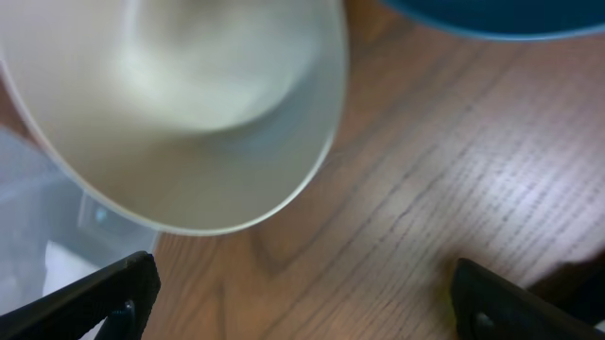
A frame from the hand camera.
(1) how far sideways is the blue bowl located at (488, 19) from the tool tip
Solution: right by 70 millimetres
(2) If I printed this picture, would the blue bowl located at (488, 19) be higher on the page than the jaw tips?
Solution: yes
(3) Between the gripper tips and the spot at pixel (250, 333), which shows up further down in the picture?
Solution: the spot at pixel (250, 333)
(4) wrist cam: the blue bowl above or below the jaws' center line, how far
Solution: up by 75 millimetres
